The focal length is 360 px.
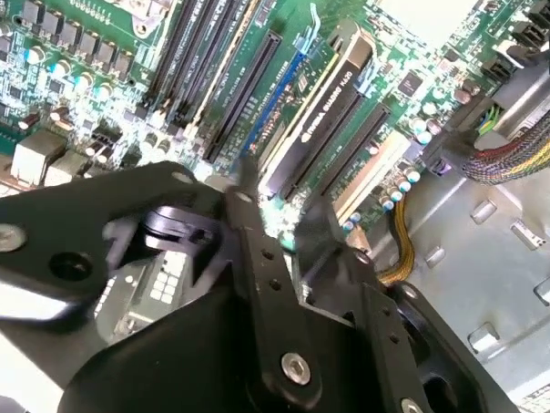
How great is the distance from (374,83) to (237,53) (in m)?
0.09

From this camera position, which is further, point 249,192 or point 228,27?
point 228,27

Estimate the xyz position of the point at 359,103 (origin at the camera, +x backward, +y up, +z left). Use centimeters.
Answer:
(-22.6, 6.4, -5.3)

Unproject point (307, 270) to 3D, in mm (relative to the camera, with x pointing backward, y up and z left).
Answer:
(-129, -23, -12)

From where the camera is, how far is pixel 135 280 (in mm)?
199

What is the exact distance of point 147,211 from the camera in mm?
89

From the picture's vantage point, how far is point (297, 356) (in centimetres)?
6.5

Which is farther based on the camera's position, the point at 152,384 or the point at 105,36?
the point at 105,36

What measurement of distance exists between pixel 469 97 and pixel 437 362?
17.9cm

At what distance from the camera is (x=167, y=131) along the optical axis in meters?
0.22

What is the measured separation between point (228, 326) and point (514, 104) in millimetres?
220

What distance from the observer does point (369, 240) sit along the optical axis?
0.28 m

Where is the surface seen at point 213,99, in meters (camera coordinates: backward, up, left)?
(-0.226, 0.067, 0.039)

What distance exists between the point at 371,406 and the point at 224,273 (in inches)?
1.84

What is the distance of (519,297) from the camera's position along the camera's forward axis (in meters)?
0.17

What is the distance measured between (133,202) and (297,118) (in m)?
0.10

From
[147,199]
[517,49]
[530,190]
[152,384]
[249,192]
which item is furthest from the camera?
[517,49]

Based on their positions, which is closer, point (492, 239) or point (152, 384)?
point (152, 384)

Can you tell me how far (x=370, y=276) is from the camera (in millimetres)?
113

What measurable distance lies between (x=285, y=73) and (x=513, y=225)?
0.15m

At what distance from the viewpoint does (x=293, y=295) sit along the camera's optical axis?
8.1cm

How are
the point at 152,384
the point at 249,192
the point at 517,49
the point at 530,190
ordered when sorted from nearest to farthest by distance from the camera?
the point at 152,384, the point at 249,192, the point at 530,190, the point at 517,49

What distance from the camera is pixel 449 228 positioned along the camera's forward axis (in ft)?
0.73
